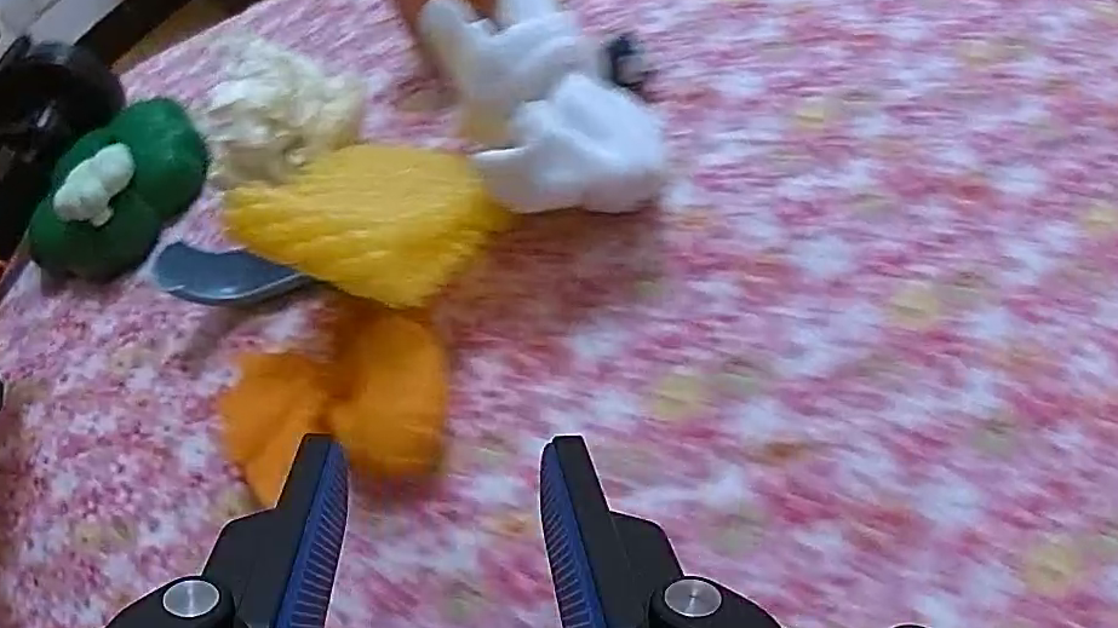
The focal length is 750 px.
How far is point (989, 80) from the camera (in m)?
0.173
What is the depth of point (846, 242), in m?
0.167
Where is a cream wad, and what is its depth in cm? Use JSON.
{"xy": [279, 108], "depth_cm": 21.0}
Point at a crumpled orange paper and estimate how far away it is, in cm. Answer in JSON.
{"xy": [371, 390], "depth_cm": 17.7}
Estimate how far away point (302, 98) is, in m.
0.215
